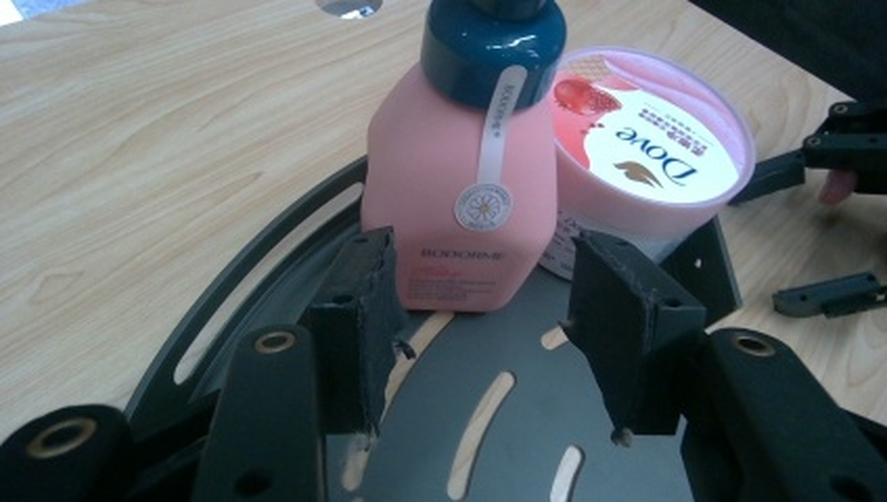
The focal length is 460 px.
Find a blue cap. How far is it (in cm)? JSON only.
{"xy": [488, 36], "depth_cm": 11.1}
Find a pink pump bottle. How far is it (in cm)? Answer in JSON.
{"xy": [461, 191], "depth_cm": 13.6}
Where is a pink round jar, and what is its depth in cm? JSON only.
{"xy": [653, 139], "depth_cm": 18.8}
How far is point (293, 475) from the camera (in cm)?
5.0
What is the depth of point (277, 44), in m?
0.296
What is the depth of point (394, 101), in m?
0.147
